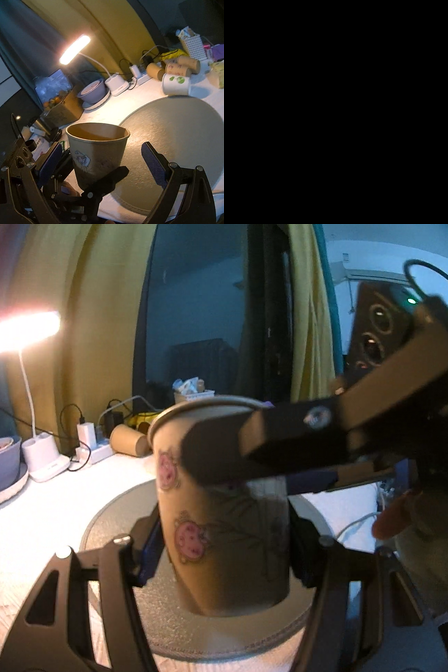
depth of the power strip at (139, 77) About 47.7 centimeters from the camera.
Ranking the lit desk lamp at (75, 50) and the box at (61, 106) by distance from the camera, which comes out farther? Looks like the box.
What depth does the camera see the spot at pixel (30, 93) at? Its depth is about 55.9 centimeters.
